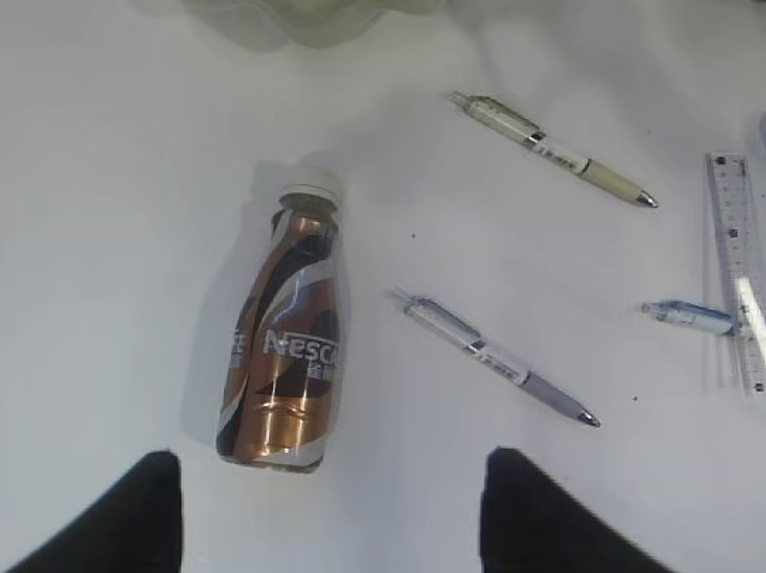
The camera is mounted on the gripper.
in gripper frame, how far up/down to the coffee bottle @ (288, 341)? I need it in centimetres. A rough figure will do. down by 7 centimetres
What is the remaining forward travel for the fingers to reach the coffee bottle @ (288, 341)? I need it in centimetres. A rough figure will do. around 22 centimetres
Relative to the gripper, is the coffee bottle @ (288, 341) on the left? yep
